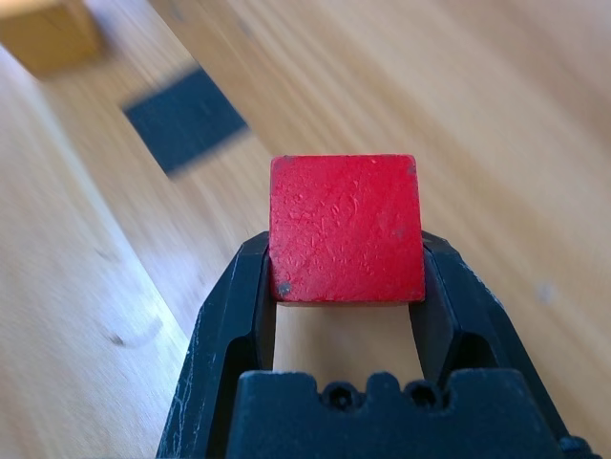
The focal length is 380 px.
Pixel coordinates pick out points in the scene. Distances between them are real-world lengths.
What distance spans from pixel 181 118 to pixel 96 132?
4.5 cm

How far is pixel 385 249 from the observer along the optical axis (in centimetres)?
10.4

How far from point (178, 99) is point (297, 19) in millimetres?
86

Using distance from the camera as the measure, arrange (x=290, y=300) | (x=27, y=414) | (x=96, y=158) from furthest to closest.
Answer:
(x=96, y=158)
(x=27, y=414)
(x=290, y=300)

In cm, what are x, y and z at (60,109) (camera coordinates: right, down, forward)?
(-13.1, -6.4, 20.2)

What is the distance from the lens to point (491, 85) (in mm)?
202

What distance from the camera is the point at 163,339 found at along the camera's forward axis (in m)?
0.16

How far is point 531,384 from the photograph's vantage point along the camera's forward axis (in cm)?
6.9

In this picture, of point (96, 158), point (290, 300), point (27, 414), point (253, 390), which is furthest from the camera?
point (96, 158)

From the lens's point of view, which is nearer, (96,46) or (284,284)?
(284,284)

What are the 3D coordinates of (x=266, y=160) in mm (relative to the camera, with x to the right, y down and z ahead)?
(-18, -34, 191)

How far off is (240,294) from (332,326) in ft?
0.27

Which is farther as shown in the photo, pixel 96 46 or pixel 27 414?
pixel 96 46

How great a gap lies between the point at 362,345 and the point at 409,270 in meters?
0.07

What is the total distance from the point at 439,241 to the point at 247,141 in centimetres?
11.9

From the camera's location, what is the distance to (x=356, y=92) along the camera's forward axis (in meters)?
0.20

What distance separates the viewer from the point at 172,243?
0.582ft

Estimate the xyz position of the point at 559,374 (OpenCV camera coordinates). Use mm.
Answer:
(108, 61, 155)

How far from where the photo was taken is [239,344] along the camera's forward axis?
0.262 feet

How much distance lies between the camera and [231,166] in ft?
0.62

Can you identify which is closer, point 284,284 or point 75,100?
point 284,284

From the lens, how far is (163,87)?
0.21 meters

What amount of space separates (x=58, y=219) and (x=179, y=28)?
12.9 centimetres
